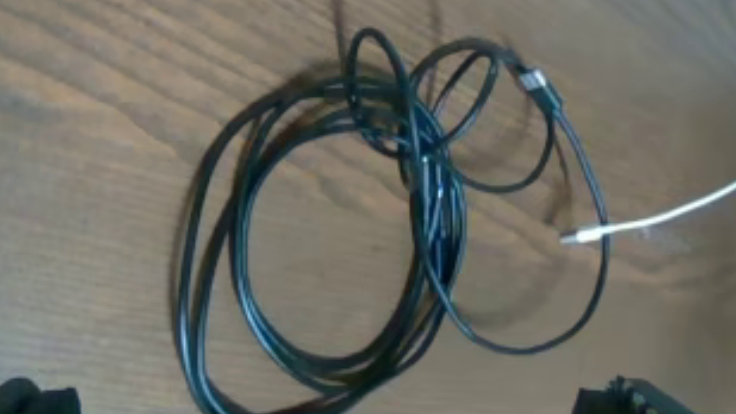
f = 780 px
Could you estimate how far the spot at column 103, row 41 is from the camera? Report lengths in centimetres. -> 31.6
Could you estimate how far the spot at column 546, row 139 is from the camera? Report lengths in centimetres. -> 52.1
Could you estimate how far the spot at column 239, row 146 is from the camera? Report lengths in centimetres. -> 36.4
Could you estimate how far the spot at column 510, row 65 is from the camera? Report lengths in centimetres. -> 48.9
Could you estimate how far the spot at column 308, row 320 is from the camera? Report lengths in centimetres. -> 39.9
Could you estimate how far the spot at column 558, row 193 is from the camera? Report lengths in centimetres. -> 53.3
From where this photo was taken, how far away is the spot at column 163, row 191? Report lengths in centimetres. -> 34.0
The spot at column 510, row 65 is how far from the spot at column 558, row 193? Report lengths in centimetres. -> 9.9
